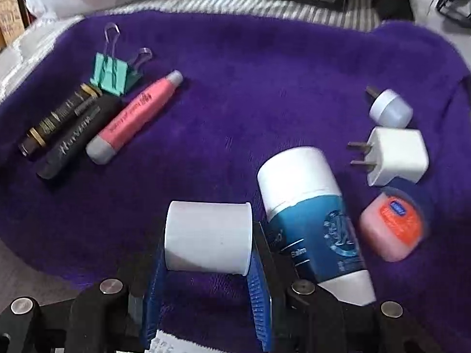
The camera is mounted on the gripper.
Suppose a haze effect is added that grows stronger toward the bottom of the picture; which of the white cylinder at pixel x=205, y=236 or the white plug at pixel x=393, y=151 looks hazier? the white cylinder
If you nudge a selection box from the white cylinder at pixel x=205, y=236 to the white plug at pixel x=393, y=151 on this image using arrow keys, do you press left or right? right
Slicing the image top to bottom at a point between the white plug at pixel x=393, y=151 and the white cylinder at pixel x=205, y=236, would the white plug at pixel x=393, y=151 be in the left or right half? right
